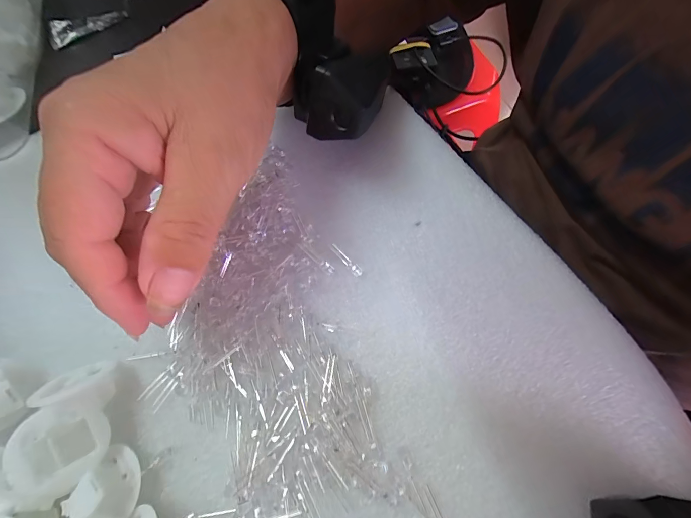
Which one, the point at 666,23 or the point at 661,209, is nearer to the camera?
the point at 666,23

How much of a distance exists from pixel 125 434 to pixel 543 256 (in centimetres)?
22.6

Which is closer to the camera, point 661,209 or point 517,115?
point 661,209

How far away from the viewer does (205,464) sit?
152 millimetres

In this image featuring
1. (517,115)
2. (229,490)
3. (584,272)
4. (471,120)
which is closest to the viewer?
(229,490)

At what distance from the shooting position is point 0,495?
4.98 inches

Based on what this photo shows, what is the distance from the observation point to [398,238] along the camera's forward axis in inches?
7.41

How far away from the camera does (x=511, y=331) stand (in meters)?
0.165

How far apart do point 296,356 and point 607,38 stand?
8.95 inches

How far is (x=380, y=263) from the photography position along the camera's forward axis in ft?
0.599

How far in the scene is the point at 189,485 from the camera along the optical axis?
0.492 feet

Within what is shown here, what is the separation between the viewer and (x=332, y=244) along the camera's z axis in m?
0.186

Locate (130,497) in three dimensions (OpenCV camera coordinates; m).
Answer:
(-0.090, 0.100, 0.140)

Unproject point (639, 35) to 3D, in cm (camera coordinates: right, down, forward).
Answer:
(14.4, -10.9, 16.5)

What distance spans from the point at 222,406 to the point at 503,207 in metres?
0.181

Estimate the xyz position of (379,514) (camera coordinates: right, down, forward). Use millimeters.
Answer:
(14, 106, 140)

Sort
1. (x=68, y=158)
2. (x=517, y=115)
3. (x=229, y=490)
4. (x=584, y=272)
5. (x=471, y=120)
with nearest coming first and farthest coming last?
(x=68, y=158), (x=229, y=490), (x=584, y=272), (x=517, y=115), (x=471, y=120)

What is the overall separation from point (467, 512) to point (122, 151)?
0.190 metres

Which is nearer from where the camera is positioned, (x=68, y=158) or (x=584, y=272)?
(x=68, y=158)

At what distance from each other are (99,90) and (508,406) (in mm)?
198

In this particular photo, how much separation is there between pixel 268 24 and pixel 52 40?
0.273m

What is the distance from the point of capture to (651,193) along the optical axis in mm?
181

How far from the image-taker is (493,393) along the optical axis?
0.506 feet
